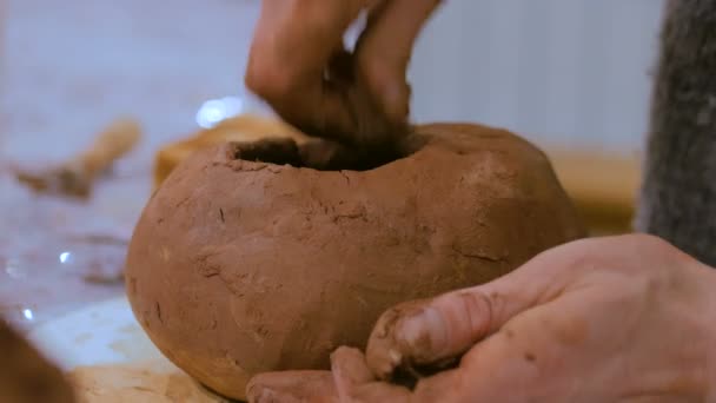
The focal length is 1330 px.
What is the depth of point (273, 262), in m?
0.53
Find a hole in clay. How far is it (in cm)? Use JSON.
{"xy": [322, 154], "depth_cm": 62.8}
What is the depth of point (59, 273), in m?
0.78
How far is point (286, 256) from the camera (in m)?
0.53
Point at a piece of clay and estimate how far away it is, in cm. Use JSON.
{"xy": [331, 244], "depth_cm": 53.2}
